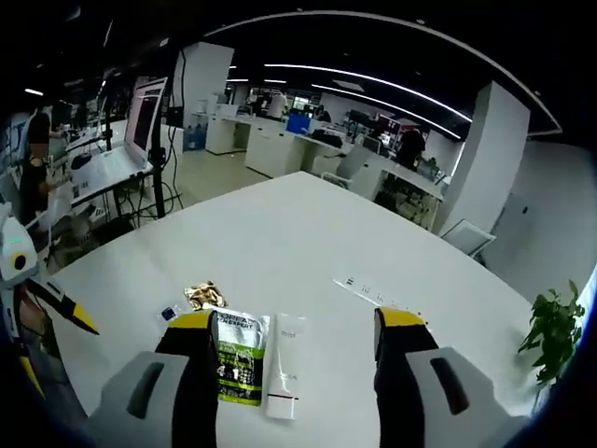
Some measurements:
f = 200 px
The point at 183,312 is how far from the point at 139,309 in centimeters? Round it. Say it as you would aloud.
Nine centimetres
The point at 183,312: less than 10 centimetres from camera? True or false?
False
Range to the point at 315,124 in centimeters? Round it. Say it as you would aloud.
Two hundred sixty-five centimetres
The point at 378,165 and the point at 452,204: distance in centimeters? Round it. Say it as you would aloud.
One hundred eighteen centimetres
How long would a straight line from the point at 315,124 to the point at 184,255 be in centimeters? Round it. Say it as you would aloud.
Two hundred seventy-nine centimetres
